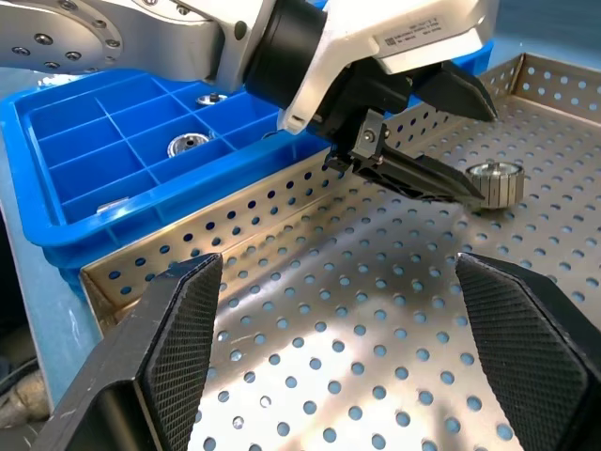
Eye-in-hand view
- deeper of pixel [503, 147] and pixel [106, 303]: pixel [503, 147]
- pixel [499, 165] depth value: 23.7 cm
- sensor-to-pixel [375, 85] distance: 17.3 cm
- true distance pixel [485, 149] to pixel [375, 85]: 17.1 cm
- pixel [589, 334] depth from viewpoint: 6.2 cm
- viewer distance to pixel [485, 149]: 29.7 cm
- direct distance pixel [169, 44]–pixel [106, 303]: 13.9 cm
